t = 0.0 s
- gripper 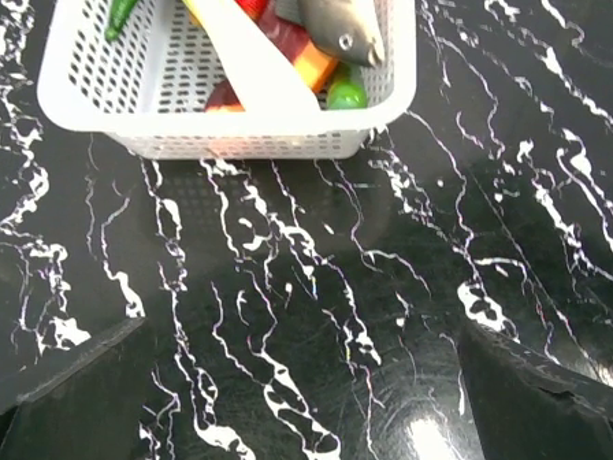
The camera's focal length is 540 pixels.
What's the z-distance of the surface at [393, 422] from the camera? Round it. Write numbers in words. thirty-seven centimetres
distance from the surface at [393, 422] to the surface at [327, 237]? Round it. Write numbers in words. fifteen centimetres
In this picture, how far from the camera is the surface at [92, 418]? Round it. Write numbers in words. eleven centimetres
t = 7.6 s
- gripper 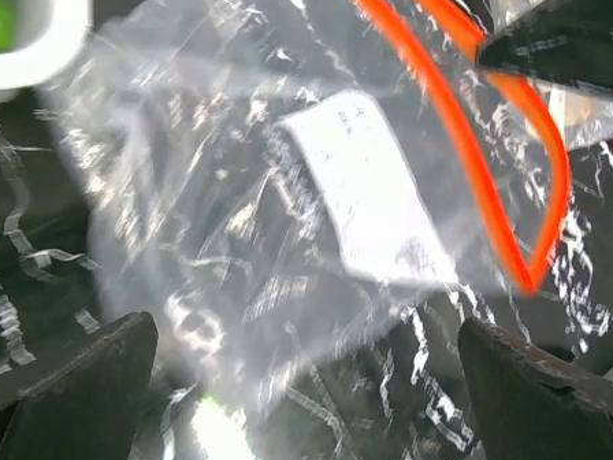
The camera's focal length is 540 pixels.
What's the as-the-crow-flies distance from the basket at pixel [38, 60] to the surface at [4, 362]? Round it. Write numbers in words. sixteen centimetres
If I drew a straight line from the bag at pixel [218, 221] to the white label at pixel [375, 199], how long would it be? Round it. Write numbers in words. twelve centimetres
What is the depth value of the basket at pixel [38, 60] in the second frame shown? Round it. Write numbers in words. twenty-two centimetres
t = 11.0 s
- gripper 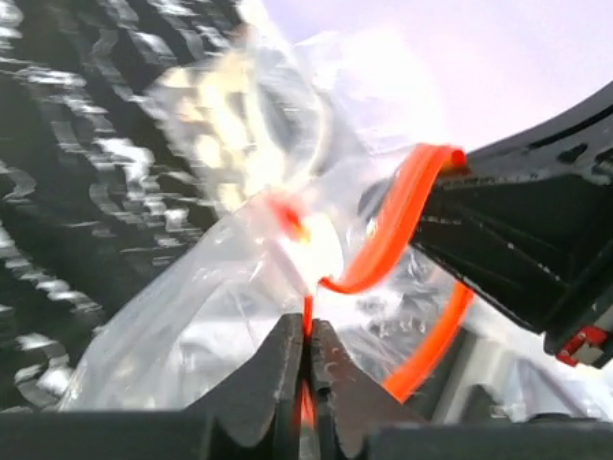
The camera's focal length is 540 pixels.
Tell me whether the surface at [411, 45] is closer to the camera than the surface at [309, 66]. no
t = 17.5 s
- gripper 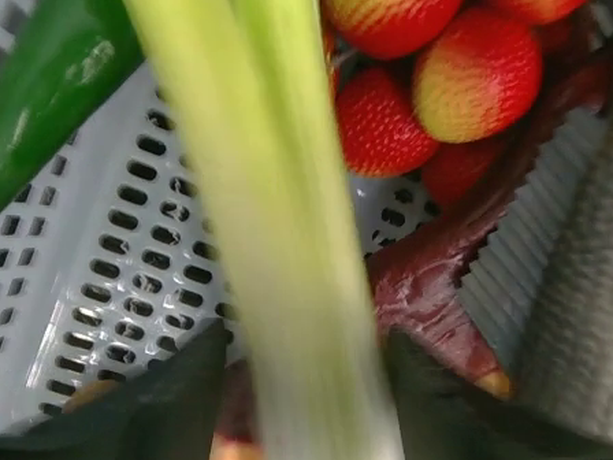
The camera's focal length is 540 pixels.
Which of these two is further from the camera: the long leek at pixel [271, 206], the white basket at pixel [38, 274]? the white basket
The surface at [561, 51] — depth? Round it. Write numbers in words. fifteen centimetres
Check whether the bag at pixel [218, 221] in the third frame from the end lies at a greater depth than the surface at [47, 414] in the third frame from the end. yes
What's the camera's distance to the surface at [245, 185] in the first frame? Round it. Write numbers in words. forty-six centimetres
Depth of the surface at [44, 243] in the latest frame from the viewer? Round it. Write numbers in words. eighteen centimetres
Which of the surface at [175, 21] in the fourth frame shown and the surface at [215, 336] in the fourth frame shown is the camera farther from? the surface at [215, 336] in the fourth frame shown
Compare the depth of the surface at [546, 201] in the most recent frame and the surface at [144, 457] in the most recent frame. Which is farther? the surface at [546, 201] in the most recent frame
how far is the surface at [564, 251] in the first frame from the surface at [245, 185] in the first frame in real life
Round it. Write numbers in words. twenty-seven centimetres
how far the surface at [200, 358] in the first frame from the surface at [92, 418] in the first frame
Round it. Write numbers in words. thirty centimetres
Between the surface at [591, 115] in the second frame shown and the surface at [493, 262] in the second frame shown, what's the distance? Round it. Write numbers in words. thirteen centimetres
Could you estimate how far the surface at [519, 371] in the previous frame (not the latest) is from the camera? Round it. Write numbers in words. sixty-two centimetres
